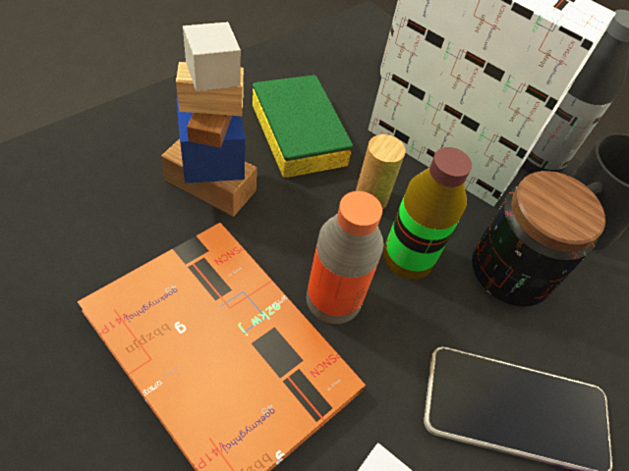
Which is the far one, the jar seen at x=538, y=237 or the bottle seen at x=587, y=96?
bottle
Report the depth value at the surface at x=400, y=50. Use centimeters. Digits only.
52.4
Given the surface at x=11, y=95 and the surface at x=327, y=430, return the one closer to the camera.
surface at x=327, y=430
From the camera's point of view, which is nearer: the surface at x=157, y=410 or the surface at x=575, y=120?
surface at x=157, y=410
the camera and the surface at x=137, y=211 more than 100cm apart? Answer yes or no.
No.
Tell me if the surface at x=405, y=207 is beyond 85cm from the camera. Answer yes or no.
No.
